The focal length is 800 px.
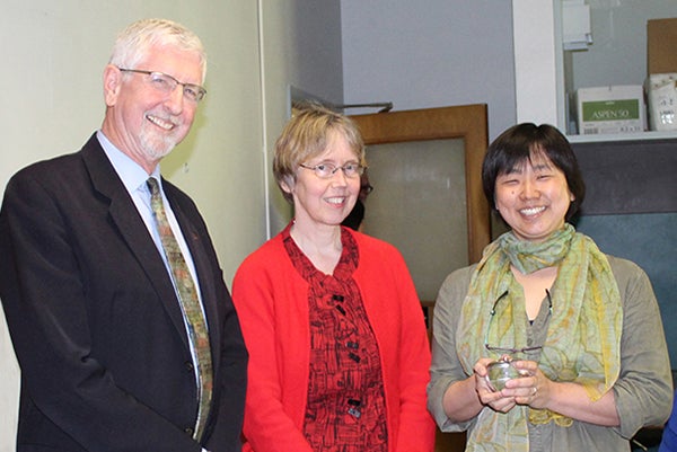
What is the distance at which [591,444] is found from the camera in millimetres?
1814

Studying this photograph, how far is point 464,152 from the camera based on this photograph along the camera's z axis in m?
4.63

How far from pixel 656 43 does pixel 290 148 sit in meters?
2.32

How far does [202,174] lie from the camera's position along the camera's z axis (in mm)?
2654

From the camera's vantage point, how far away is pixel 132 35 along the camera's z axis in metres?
1.60

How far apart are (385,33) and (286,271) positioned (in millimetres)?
3537

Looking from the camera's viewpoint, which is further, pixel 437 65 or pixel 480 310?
pixel 437 65

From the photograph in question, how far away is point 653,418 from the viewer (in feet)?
5.93

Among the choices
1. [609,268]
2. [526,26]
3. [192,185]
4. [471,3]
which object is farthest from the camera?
[471,3]

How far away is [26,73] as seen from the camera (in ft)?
5.77

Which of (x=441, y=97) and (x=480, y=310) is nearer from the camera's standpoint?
(x=480, y=310)

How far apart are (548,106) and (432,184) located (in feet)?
4.72

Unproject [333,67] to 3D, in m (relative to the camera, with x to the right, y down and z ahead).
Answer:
(-0.03, -0.99, 4.94)

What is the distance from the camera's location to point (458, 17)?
16.9 ft

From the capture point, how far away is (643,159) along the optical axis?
3.44m

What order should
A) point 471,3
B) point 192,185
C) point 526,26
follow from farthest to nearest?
point 471,3, point 526,26, point 192,185

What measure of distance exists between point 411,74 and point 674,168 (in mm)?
2145

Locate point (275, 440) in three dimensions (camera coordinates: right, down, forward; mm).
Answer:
(-149, 508, 1891)

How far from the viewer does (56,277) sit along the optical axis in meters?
1.38

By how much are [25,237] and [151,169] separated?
14.3 inches

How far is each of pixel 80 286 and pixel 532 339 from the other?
1.03 metres

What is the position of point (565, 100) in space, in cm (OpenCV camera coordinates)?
(99, -55, 347)

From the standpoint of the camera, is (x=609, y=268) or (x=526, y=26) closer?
(x=609, y=268)
